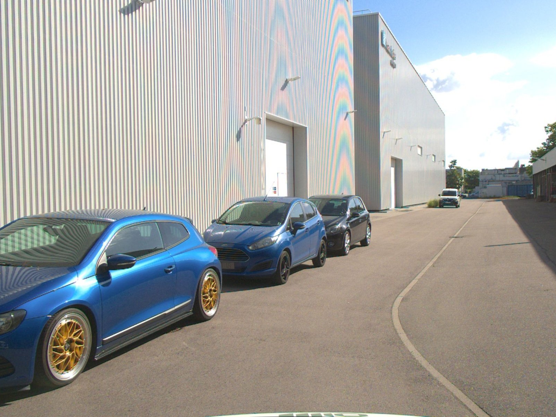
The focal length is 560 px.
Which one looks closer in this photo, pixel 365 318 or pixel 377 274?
pixel 365 318

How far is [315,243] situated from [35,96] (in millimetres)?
6080

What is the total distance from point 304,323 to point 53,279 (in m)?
3.27

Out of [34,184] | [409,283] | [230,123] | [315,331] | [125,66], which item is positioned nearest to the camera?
[315,331]

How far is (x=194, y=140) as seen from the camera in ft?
53.6

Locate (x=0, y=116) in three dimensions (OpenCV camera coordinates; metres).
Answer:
(-4.90, -1.55, 10.05)

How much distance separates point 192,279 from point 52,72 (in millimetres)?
6613

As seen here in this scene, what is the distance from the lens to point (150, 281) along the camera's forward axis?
586 cm

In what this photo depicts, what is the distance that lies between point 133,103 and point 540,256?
10.1 metres

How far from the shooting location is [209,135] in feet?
56.3

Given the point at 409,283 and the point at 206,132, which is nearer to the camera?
the point at 409,283

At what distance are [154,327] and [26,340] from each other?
174 cm

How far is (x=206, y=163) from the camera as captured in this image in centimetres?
1694

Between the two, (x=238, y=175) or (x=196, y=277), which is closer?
(x=196, y=277)

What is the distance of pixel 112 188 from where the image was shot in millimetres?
12799

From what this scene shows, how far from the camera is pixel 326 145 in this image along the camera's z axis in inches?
1143

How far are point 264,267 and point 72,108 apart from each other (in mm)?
5391

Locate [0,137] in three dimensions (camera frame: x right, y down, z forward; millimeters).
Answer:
(-4911, -1202, 10084)

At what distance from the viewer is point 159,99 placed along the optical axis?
48.0 feet

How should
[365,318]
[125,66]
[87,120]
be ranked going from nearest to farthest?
[365,318] < [87,120] < [125,66]

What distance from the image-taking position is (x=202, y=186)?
54.9ft

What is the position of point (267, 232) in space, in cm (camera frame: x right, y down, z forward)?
(-18, 40, 980)

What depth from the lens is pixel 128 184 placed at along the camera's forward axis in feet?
44.0
